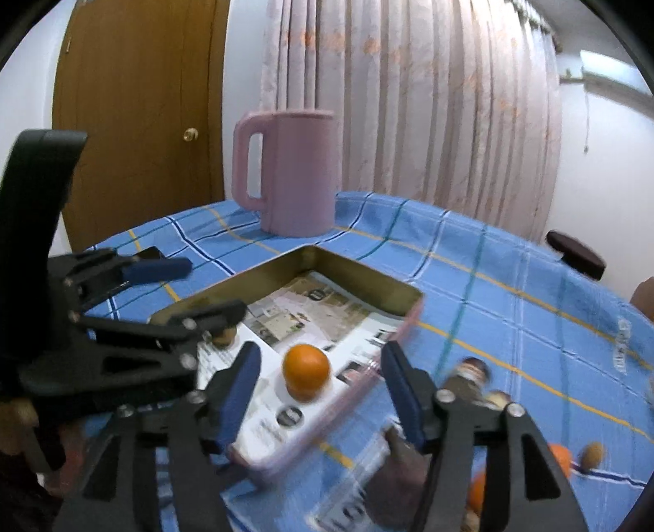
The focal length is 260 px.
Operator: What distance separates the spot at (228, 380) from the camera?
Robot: Roughly 80mm.
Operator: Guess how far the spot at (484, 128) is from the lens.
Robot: The depth is 1132mm.
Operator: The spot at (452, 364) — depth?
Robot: The spot at (452, 364) sits about 199mm away.
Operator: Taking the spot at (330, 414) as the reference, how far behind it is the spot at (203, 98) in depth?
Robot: The spot at (203, 98) is farther by 676mm.
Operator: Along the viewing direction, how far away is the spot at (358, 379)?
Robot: It's roughly 140mm from the lens.
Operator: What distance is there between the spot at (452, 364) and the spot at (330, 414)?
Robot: My estimate is 134mm.
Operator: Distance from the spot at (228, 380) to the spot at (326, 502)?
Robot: 105mm
